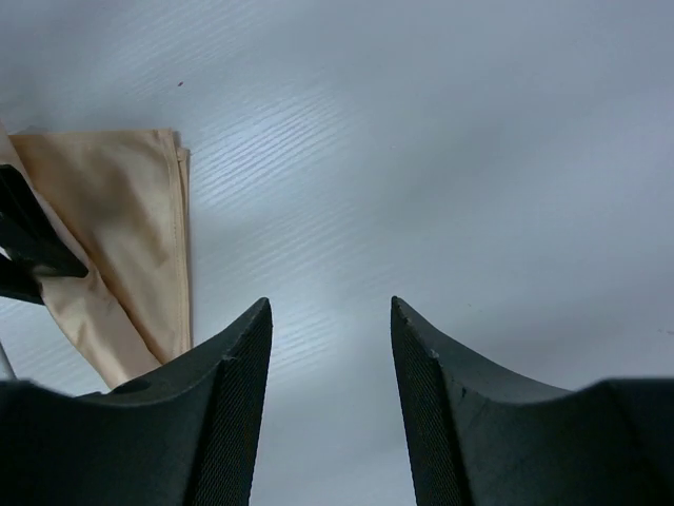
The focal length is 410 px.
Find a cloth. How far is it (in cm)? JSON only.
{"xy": [111, 189], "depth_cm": 28.2}
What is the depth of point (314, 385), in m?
0.271
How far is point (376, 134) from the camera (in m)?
0.258
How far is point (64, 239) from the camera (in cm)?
26.9
